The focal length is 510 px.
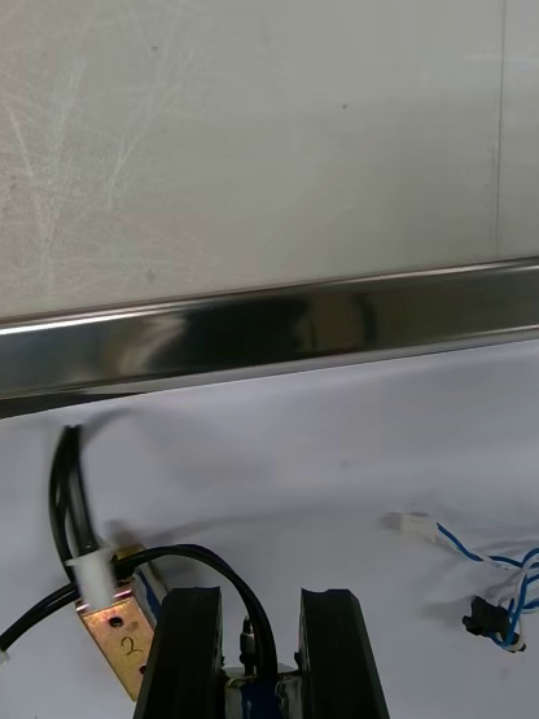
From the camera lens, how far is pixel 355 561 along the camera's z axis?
0.421 feet

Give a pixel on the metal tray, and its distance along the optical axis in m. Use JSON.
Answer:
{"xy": [277, 333], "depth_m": 0.080}

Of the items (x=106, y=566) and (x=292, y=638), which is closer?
(x=106, y=566)

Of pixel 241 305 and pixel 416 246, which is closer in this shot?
pixel 241 305

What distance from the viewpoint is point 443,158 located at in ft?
0.35

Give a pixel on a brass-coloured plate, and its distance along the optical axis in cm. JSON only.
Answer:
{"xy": [113, 638], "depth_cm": 10.8}

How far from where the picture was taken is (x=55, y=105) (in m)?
0.10

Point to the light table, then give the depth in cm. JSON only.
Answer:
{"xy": [224, 121], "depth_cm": 10.0}

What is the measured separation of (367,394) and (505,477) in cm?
4.3

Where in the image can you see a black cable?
[68, 495]

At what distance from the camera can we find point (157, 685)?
0.08 metres

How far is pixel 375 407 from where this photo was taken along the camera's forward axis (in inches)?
4.62

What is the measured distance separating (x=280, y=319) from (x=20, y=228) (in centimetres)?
5.9

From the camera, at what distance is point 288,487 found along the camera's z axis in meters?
0.12

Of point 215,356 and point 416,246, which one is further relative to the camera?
point 416,246

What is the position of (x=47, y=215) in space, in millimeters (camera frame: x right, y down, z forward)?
(-44, -29, 101)

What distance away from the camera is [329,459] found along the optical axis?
0.12m

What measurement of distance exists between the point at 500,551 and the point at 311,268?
9.0 cm

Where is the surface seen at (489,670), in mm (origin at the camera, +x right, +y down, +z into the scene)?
(63, 89, 143)

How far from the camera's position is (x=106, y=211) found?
10.2cm

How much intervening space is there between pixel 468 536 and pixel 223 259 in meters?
0.09
